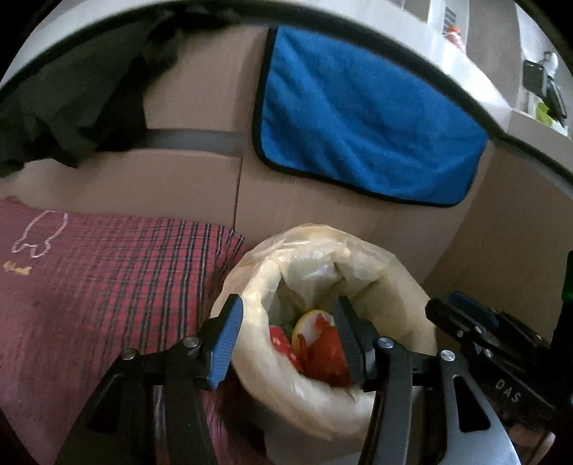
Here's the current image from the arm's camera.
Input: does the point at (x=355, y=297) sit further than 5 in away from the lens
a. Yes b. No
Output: a. Yes
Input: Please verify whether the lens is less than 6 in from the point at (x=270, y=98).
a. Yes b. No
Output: b. No
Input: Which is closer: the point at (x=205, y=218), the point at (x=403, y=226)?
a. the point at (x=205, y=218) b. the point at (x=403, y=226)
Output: a. the point at (x=205, y=218)
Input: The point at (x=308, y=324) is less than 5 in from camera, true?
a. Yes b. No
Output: b. No
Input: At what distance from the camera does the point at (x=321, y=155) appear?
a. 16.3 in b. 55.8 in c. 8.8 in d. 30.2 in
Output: c. 8.8 in
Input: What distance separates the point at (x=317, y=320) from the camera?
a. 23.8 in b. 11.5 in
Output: b. 11.5 in
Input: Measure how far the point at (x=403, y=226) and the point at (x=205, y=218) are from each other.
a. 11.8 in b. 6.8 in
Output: a. 11.8 in
